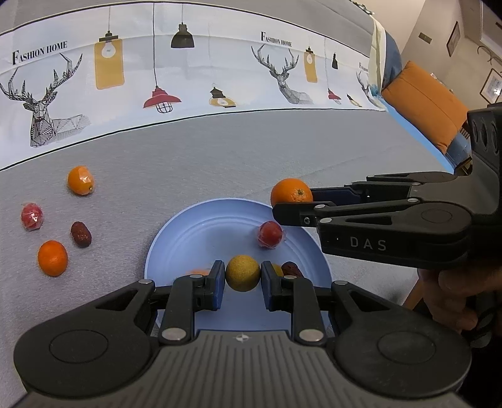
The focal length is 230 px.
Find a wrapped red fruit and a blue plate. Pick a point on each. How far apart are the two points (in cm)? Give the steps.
Wrapped red fruit: at (270, 234), depth ≈ 26.2 cm
Blue plate: at (176, 247), depth ≈ 23.8 cm
Difference in the image plane ≈ 10.2 cm
Depth difference = 26.2 - 23.8 = 2.4 cm
Distance = √(difference in the image plane² + depth difference²) = √(10.2² + 2.4²) = 10.5 cm
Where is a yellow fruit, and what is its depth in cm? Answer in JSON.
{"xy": [243, 272], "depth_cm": 13.6}
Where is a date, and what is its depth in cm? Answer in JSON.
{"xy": [291, 269], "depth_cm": 24.7}
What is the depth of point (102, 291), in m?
0.191
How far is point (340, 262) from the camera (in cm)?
29.2
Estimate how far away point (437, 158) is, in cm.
81.9
